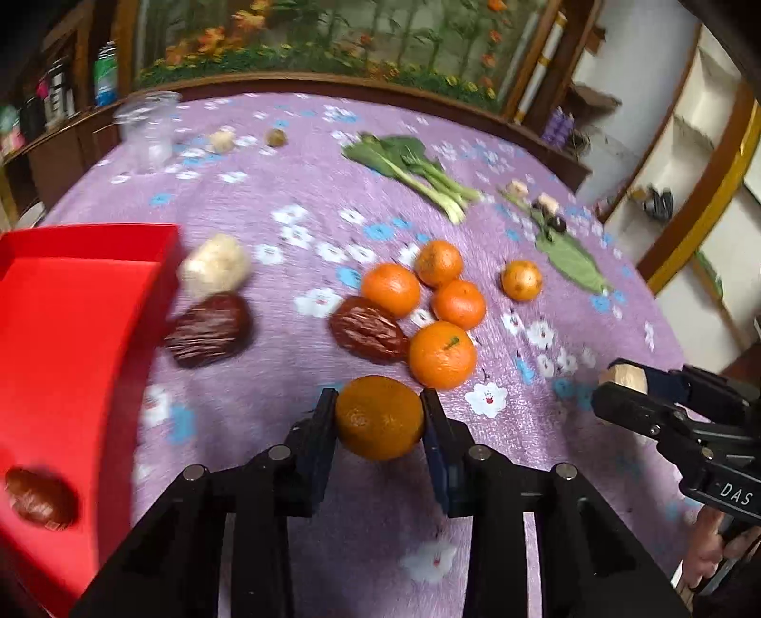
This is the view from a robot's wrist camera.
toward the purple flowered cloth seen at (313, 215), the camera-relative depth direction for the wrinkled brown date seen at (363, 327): farther
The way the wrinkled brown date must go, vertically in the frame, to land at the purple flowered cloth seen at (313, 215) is up.
